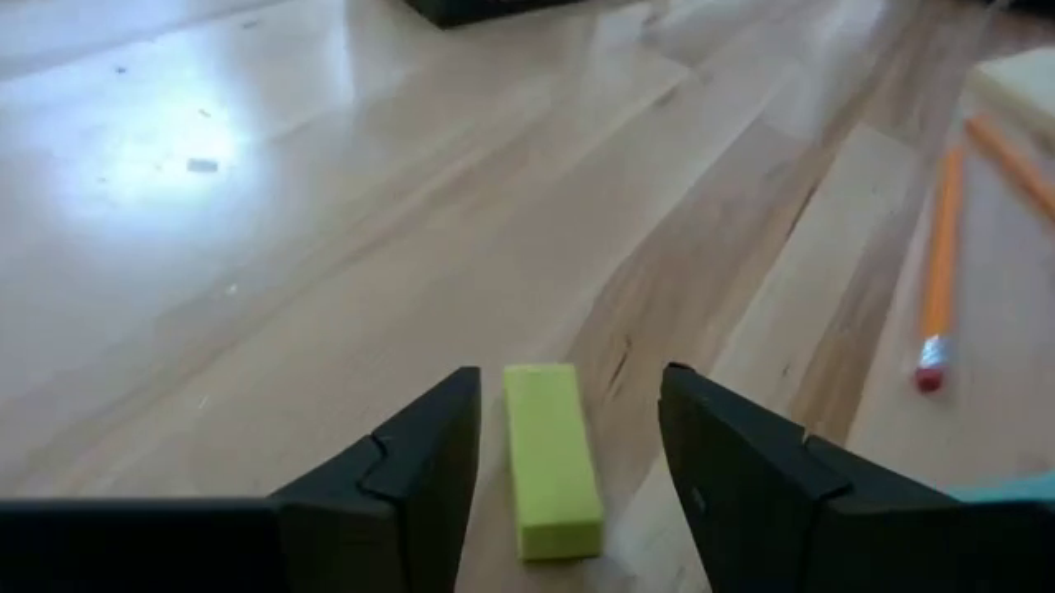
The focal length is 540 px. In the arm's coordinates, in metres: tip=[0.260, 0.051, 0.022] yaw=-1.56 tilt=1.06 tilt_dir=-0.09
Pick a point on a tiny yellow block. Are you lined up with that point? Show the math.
Tiny yellow block: pixel (548, 458)
Where the gripper would land if it went straight down: (546, 468)
Gap right in the picture ~ 0.000 m
Gap up in the picture ~ 0.003 m
Picture right, in the arm's axes = (cos(yaw), sin(yaw)) = (cos(-1.56), sin(-1.56)) = (0.011, -1.000)
Picture up, in the arm's axes = (-sin(yaw), cos(yaw)) = (1.000, 0.011)
Move = gap right * picture right + gap up * picture up = 0.000 * (0.011, -1.000) + 0.003 * (1.000, 0.011) = (0.003, 0.000) m
Goal = tip + move = (0.260, 0.051) + (0.003, 0.000) = (0.263, 0.051) m
Length of the move = sqrt(0.003**2 + 0.000**2) = 0.003 m
Lined up (within 0.02 m)? 0.003 < 0.02, so yes
